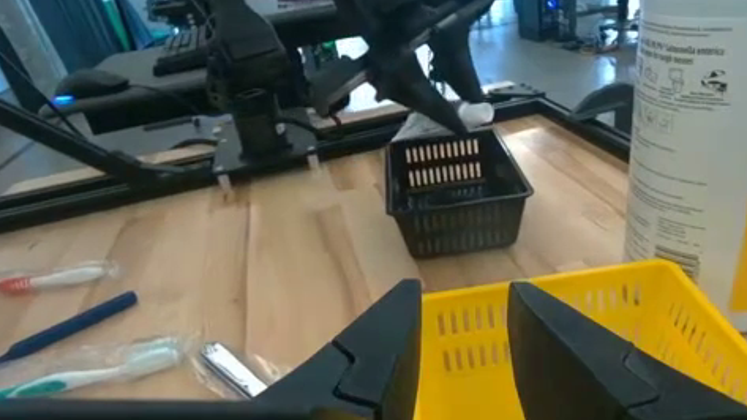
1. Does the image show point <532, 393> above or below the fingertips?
below
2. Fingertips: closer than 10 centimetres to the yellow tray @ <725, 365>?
no
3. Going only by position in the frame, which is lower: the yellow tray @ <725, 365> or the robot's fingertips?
the yellow tray @ <725, 365>
